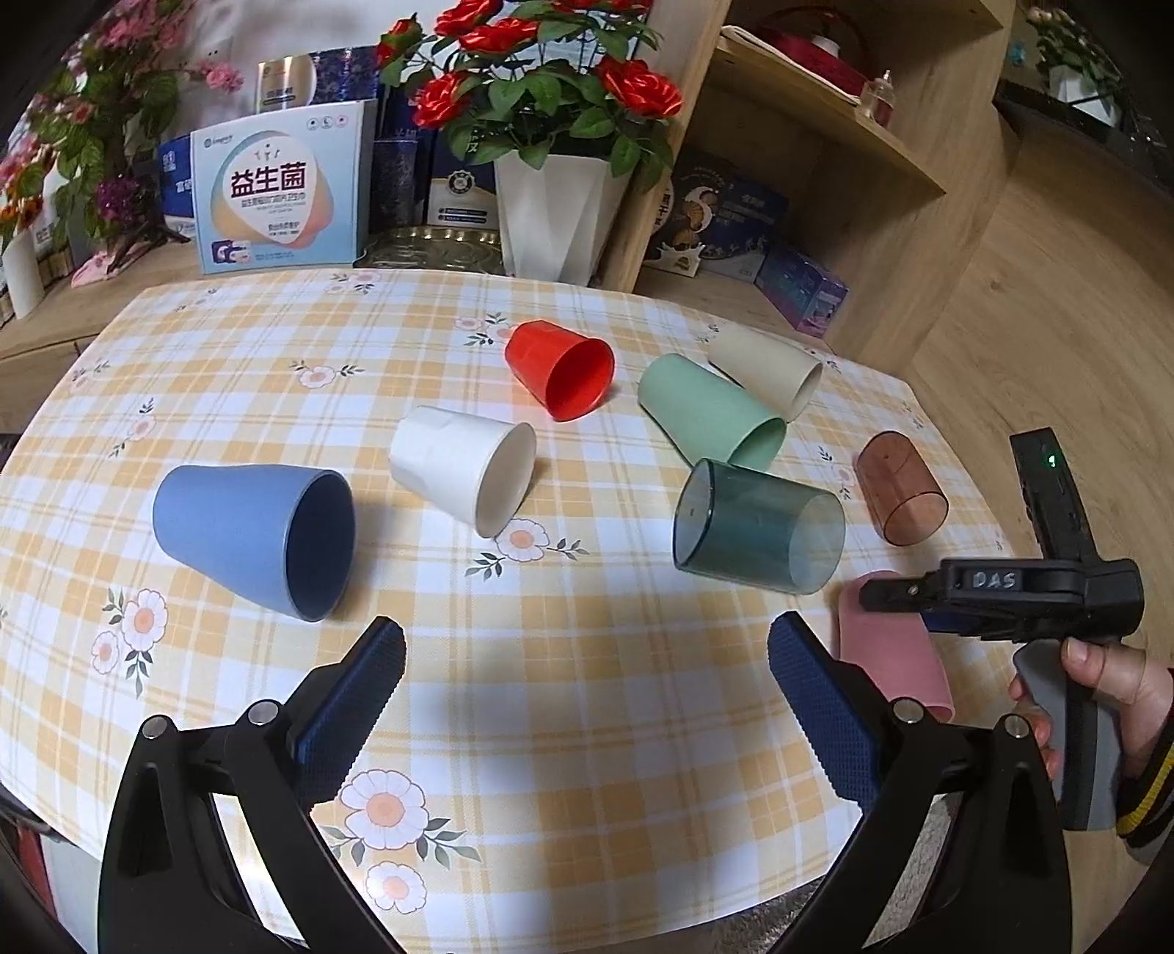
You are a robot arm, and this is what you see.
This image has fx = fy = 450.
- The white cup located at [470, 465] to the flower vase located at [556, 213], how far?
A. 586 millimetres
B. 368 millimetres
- B. 368 millimetres
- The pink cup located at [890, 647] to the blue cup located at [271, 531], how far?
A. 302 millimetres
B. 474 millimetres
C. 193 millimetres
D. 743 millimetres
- A. 302 millimetres
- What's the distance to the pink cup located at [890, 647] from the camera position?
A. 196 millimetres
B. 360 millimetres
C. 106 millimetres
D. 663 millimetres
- A. 196 millimetres
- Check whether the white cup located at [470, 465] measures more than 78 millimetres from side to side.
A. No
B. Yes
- A. No
